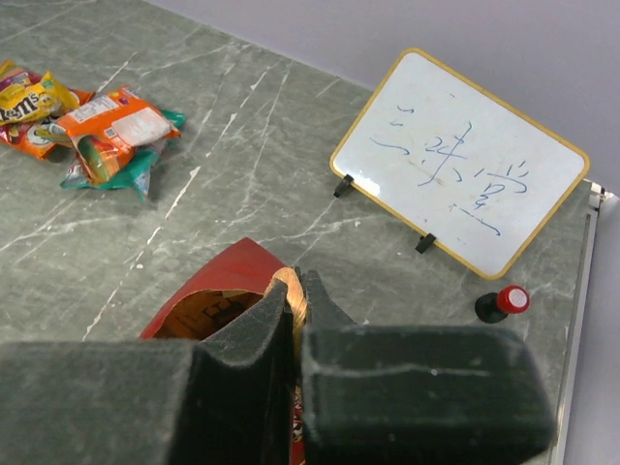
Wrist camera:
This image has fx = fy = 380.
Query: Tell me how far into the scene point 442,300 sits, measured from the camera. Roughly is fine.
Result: 21 inches or so.
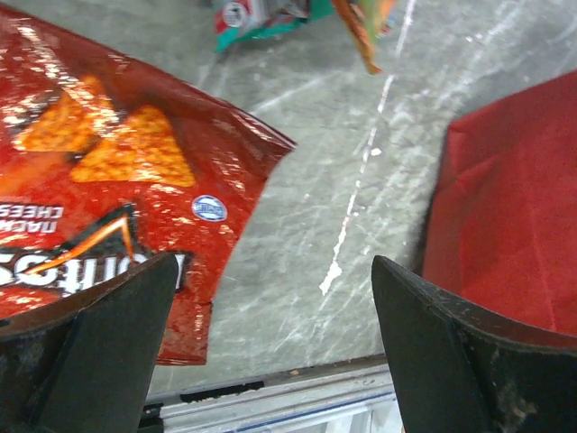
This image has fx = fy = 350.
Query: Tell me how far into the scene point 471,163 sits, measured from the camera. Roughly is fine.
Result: 13 inches or so.
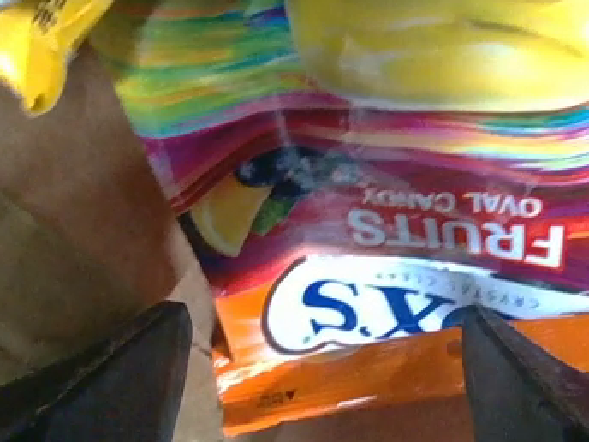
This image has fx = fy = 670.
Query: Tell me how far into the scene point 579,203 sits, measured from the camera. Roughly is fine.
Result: 5 inches or so.
